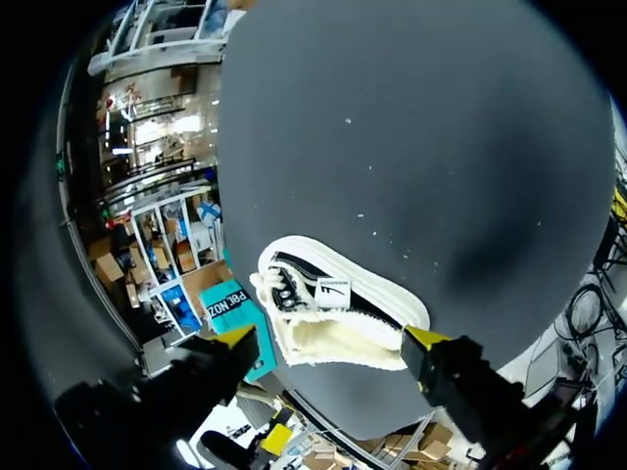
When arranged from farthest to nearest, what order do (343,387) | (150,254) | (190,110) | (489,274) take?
(190,110)
(150,254)
(343,387)
(489,274)

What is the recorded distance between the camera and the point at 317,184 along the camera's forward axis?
235mm

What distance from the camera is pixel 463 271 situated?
145mm

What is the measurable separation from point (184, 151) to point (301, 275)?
503.8cm

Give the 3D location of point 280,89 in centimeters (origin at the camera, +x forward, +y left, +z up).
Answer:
(21.9, 6.5, 22.6)

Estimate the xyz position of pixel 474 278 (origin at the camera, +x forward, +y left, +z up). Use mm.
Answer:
(139, -124, -23)

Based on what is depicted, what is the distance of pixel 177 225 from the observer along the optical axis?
7.213 ft

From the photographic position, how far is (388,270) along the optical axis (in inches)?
8.06

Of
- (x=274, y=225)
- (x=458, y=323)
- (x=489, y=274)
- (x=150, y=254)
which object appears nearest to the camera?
(x=489, y=274)

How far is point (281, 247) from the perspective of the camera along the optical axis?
0.275 m

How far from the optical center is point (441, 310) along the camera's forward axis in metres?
0.171

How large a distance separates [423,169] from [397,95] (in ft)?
0.230

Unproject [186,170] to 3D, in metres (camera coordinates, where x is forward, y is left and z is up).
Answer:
(1.998, 1.755, 0.999)

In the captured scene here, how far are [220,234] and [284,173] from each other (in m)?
2.387

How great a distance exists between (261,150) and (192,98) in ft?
16.382

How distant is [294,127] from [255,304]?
0.519m

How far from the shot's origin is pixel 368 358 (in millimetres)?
202

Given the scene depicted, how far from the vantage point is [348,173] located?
0.199 m

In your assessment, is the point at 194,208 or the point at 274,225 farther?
the point at 194,208

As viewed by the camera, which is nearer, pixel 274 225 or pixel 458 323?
pixel 458 323

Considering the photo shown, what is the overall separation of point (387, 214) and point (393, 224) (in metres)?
0.011

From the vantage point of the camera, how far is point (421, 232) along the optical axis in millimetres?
165
